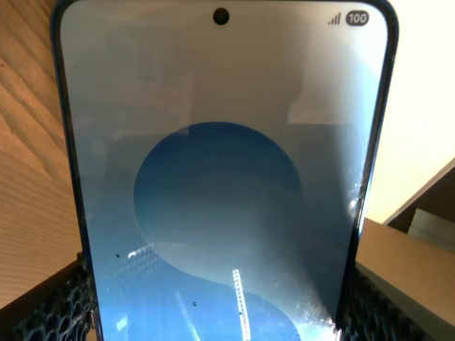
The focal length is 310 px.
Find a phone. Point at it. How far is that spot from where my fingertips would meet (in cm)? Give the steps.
Where the fingertips would meet: pixel (216, 279), depth ≈ 9.5 cm
Phone: pixel (222, 93), depth ≈ 7.0 cm
Ahead = object depth - fingertip depth = 7.0 - 9.5 = -2.5 cm
Right of the fingertips ≈ 0.2 cm
Down from the fingertips ≈ -5.1 cm
Distance = √(ahead² + right² + down²) = √((-2.5)² + 0.2² + (-5.1)²) = 5.7 cm
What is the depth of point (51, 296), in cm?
7.0
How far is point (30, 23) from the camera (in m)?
0.197
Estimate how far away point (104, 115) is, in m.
0.072
